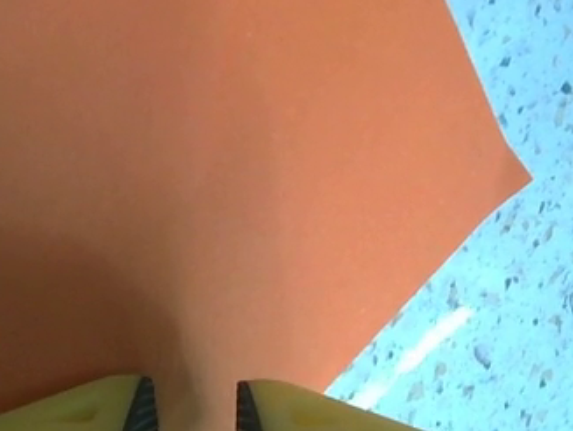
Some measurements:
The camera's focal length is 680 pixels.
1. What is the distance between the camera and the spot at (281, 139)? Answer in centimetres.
In camera coordinates, the spot at (281, 139) has a depth of 10.0 cm.
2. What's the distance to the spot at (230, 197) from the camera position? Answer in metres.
From where the picture was taken, the spot at (230, 197) is about 0.097 m away.
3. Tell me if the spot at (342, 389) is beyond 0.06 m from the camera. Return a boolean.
true
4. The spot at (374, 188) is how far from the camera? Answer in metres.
The camera is separated from the spot at (374, 188) by 0.112 m.
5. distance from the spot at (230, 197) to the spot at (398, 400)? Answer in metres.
Between the spot at (230, 197) and the spot at (398, 400), the distance is 0.052 m.
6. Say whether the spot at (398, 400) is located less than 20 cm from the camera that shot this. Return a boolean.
true
